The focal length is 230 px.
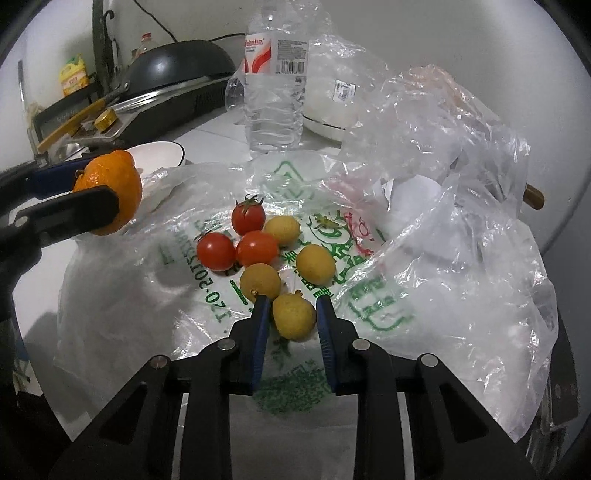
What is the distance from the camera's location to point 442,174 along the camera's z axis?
139mm

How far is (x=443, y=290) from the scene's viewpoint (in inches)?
4.98

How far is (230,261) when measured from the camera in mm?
149

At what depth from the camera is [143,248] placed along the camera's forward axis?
0.163 m

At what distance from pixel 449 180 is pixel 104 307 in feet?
0.898

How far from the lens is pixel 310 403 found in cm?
9.8

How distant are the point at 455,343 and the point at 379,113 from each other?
0.583 ft

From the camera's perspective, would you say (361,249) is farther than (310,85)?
No

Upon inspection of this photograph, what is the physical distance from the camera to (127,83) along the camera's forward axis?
11.42 inches

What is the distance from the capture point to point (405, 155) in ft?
0.470

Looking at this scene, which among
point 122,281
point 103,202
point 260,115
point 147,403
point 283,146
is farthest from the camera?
point 283,146

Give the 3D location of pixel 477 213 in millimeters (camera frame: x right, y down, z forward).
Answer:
(124, -18, 115)

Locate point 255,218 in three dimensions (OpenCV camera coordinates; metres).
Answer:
(-0.027, -0.017, 0.163)

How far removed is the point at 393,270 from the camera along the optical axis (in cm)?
13.8

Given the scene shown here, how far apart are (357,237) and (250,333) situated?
0.112m

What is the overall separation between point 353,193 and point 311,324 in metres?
0.090

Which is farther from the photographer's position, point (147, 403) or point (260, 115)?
point (260, 115)

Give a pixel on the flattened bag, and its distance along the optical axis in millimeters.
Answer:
(207, 280), 152 millimeters

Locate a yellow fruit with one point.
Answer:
(294, 314)
